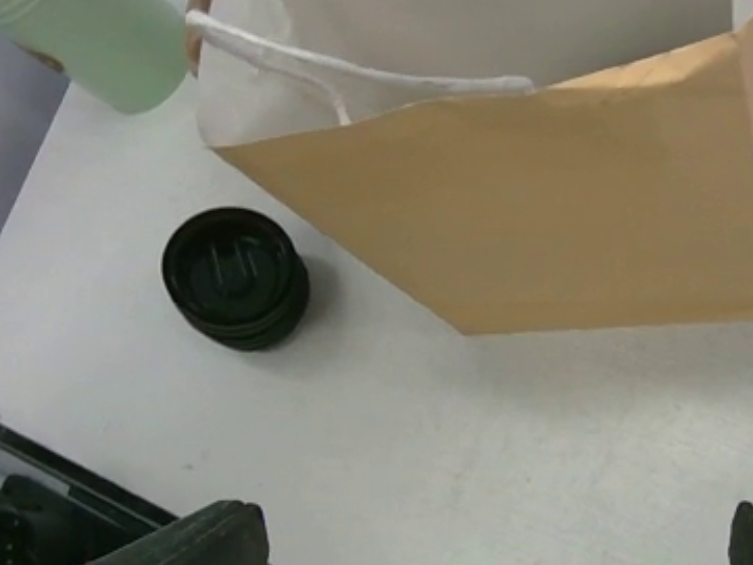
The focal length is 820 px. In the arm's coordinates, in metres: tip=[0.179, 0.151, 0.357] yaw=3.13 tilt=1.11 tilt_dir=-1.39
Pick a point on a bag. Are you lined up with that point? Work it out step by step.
Bag: pixel (578, 180)
Going straight down, the gripper lands at: (710, 517)
Gap right in the image ≈ -0.022 m
Gap up in the image ≈ 0.129 m
Image right, in the arm's axes = (cos(yaw), sin(yaw)) = (cos(3.13), sin(3.13)) = (-1.000, 0.012)
Image up, in the arm's axes = (-sin(yaw), cos(yaw)) = (-0.012, -1.000)
Move = gap right * image right + gap up * image up = -0.022 * (-1.000, 0.012) + 0.129 * (-0.012, -1.000) = (0.020, -0.129) m
New position = tip + move = (0.179, 0.151) + (0.020, -0.129) = (0.199, 0.022) m
Distance to move = sqrt(0.020^2 + (-0.129)^2) = 0.131 m
Lined up (within 0.02 m)? 0.131 >= 0.02, so no
